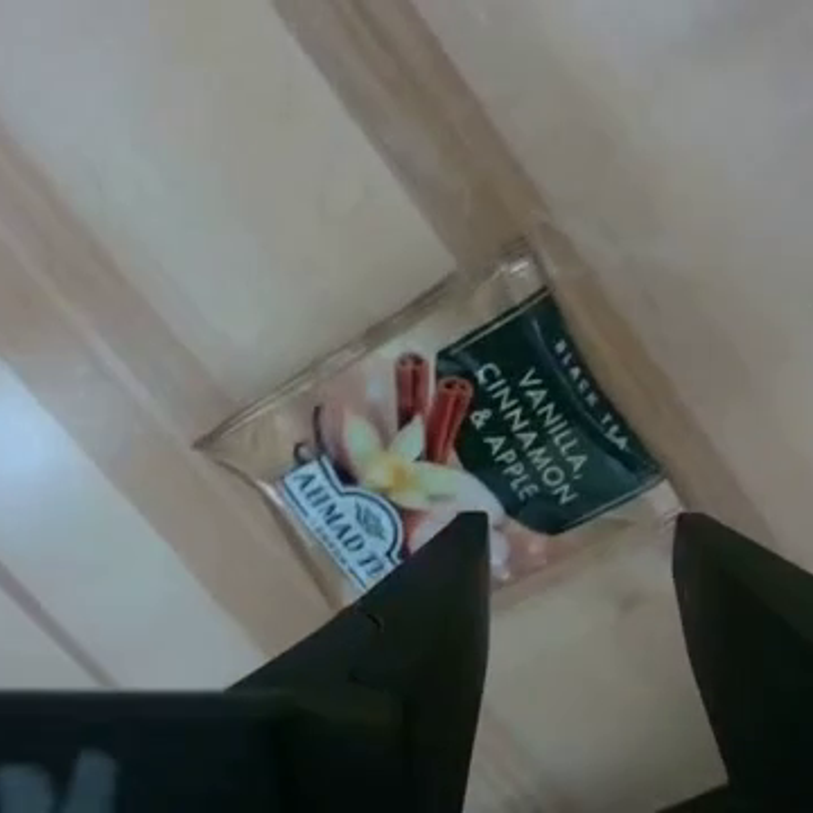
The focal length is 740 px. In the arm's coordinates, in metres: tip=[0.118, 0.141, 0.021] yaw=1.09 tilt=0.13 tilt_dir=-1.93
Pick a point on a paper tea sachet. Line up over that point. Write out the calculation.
Paper tea sachet: at (452, 418)
Where the gripper would land: (592, 444)
Gap right in the image ≈ -0.027 m
Gap up in the image ≈ 0.003 m
Image right, in the arm's axes = (cos(yaw), sin(yaw)) = (cos(1.09), sin(1.09)) = (0.462, 0.887)
Image up, in the arm's axes = (-sin(yaw), cos(yaw)) = (-0.887, 0.462)
Move = gap right × image right + gap up × image up = -0.027 × (0.462, 0.887) + 0.003 × (-0.887, 0.462) = (-0.015, -0.023) m
Target = tip + move = (0.118, 0.141) + (-0.015, -0.023) = (0.103, 0.118) m
Distance to move = √((-0.015)² + (-0.023)²) = 0.027 m
Already lined up (within 0.02 m)? 0.027 ≥ 0.02, so no
